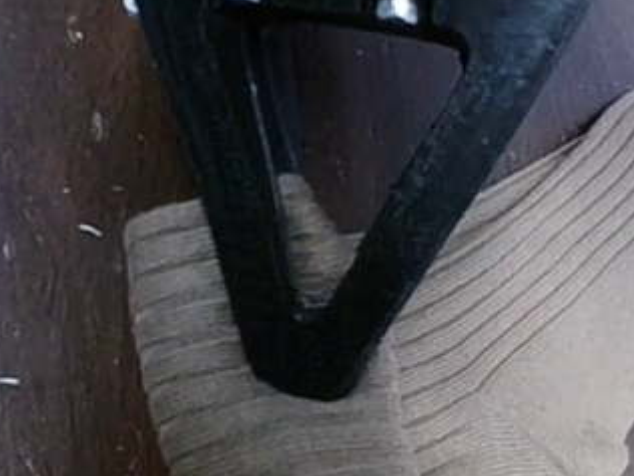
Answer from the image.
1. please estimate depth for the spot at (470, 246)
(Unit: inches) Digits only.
6.1
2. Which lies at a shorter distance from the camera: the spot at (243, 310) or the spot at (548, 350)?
spot at (243, 310)
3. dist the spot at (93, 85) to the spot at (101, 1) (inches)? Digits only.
0.8
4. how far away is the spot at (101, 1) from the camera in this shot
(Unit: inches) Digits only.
5.2
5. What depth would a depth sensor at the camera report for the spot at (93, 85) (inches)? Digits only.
5.0
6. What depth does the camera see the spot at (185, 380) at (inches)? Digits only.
4.5
